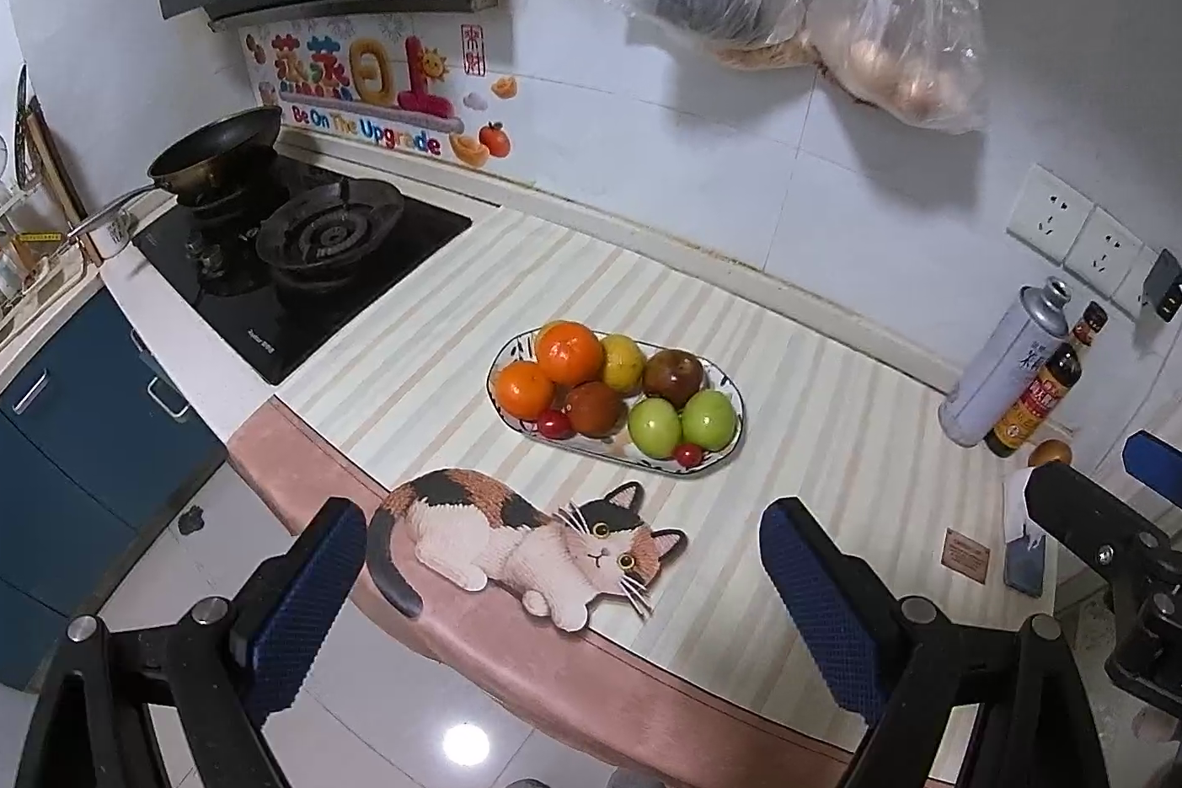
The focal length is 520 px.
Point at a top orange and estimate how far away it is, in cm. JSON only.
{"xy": [568, 354], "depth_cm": 50.2}
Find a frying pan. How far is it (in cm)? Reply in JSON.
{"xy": [212, 160], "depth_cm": 74.1}
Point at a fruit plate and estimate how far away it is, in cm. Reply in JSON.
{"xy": [615, 449], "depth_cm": 52.3}
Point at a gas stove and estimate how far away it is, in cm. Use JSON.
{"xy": [273, 316], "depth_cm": 66.6}
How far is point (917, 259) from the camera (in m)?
0.505
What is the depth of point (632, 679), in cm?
37.8
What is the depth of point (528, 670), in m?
0.385
